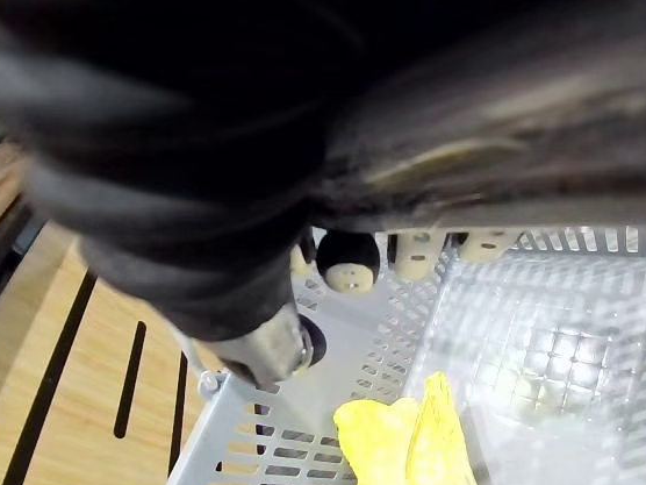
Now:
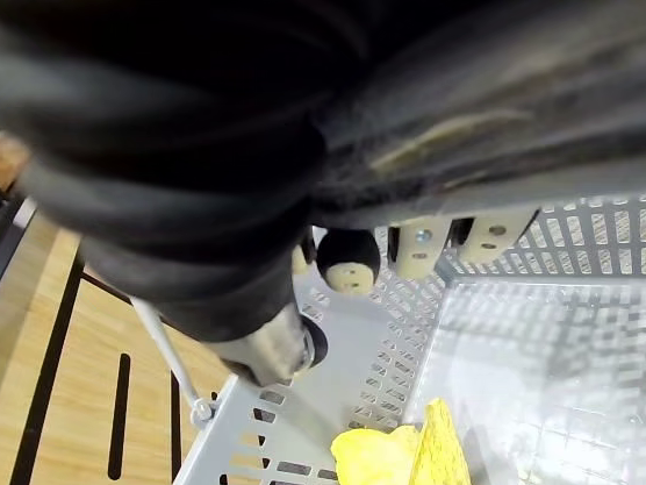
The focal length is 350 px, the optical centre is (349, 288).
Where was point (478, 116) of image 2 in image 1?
moved
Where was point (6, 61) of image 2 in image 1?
on the gripper
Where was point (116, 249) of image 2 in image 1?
on the gripper
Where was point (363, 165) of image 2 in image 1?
on the gripper
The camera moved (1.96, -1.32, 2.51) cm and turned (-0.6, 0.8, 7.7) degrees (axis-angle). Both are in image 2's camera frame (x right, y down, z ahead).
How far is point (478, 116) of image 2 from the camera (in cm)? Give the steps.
In image 1: it moved, so can't triangulate
Depth ≈ 5.2 cm
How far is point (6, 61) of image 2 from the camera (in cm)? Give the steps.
In image 1: it moves with the camera, so can't triangulate
Depth ≈ 3.9 cm
